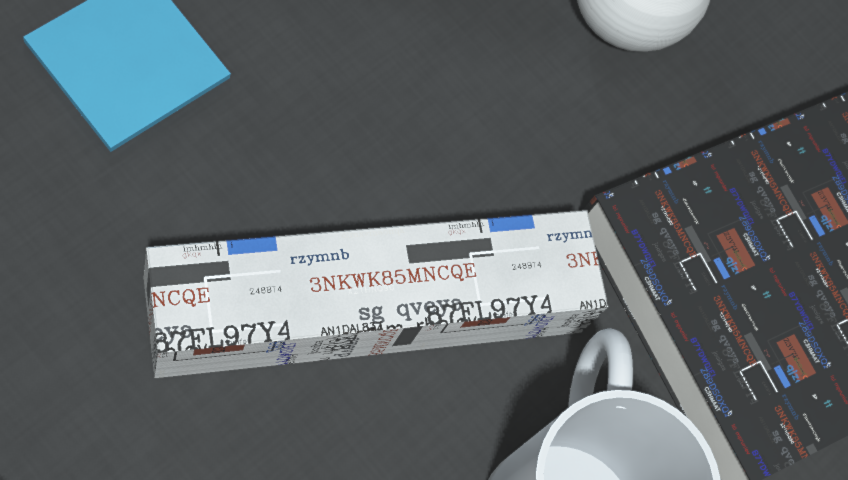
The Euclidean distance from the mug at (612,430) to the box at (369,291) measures 12 cm.
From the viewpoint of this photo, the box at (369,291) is 61 cm away.
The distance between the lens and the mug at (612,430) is 60 cm.
